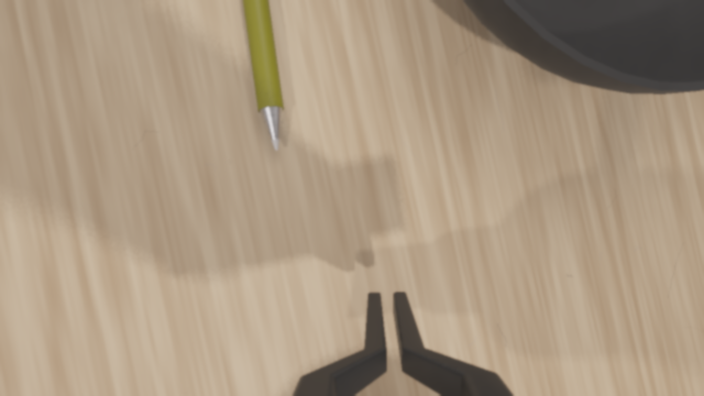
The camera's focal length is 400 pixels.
Q1. Checking: how far is the pen at pixel column 264, row 65 from the spot at pixel column 4, row 61?
A1. 0.092 m

Q2. Tell me the distance from the camera to the pen at pixel column 264, row 65.
A2. 0.153 m

Q3. Please identify which of the spot at pixel column 517, row 20 and the spot at pixel column 433, row 208 is nearest the camera.
A3. The spot at pixel column 517, row 20

Q4. Guess how far the spot at pixel column 106, row 187 is from the lens.
A4. 0.148 m

Q5. What's the camera's distance to the spot at pixel column 456, row 168?
A5. 0.179 m

Q6. From where this photo was taken, how far away is the spot at pixel column 4, row 61?
A6. 0.144 m

Q7. Estimate depth: the spot at pixel column 287, row 4.
A7. 0.167 m

